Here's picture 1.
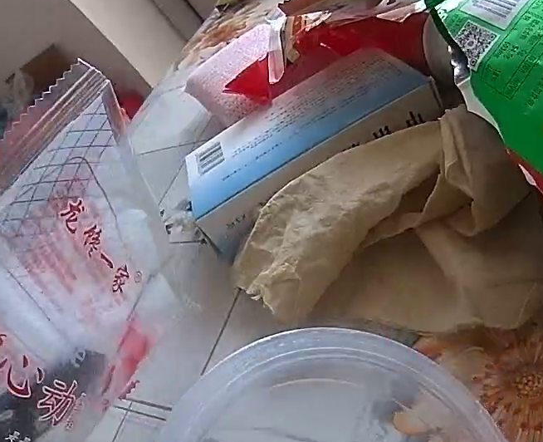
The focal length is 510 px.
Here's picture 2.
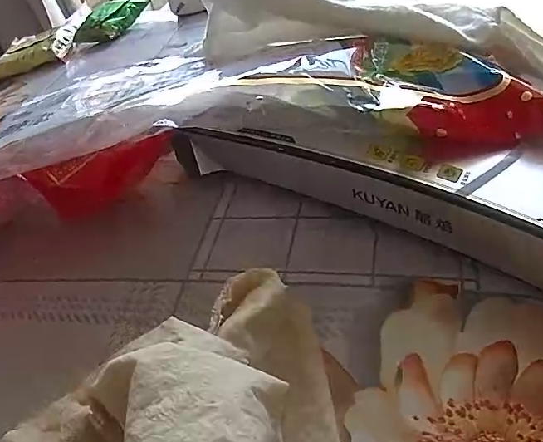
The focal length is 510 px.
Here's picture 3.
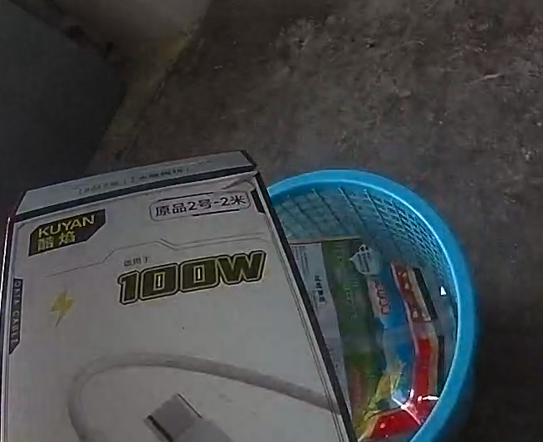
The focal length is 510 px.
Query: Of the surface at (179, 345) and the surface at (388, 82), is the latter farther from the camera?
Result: Yes
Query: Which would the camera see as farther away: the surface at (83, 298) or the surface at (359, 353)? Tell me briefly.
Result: The surface at (359, 353), by depth.
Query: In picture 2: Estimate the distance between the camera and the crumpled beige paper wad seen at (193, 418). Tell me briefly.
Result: 3.4 in or so.
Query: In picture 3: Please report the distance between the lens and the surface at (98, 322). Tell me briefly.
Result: About 4.6 in from the camera.
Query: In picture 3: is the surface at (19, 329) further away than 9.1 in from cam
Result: No
